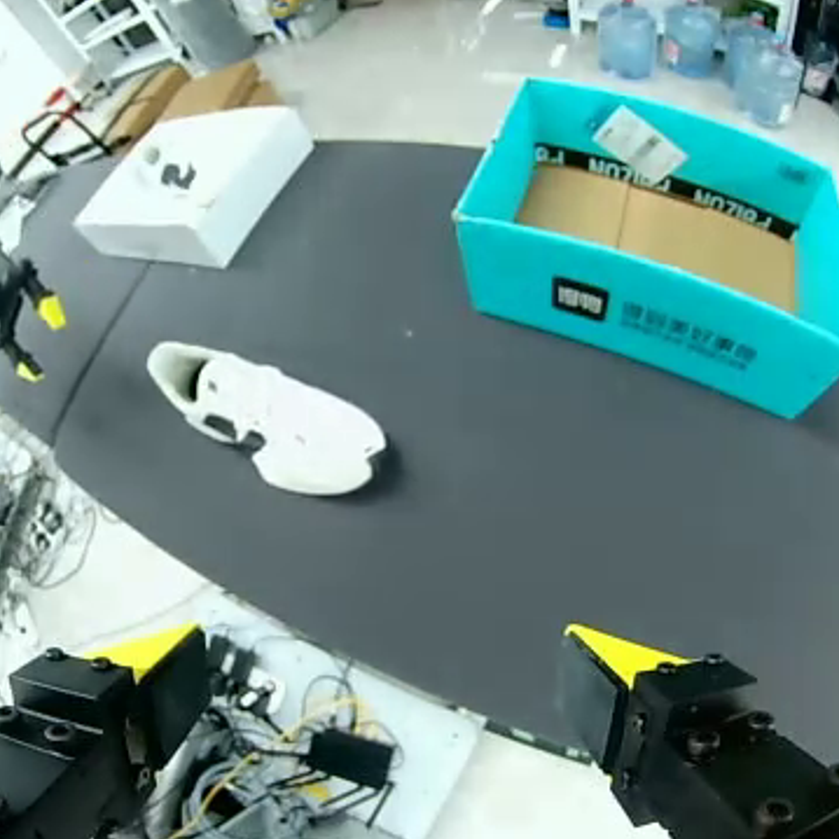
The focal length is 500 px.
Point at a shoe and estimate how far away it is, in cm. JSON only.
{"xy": [314, 445], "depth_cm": 47.7}
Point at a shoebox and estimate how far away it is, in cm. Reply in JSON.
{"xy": [192, 188], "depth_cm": 74.9}
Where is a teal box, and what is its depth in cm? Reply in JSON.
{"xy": [587, 293], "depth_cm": 42.5}
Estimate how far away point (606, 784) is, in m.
0.93
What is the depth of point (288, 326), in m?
0.62
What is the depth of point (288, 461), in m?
0.50
